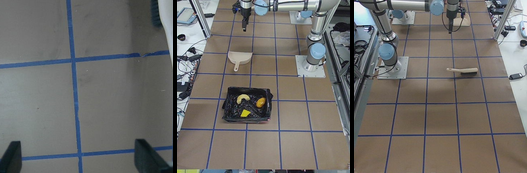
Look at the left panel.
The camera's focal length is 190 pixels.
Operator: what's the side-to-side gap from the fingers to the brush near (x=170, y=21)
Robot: 19.9 cm right
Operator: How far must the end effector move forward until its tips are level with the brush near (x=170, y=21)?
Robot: 21.8 cm
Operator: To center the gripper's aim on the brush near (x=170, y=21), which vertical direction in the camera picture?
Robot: Up
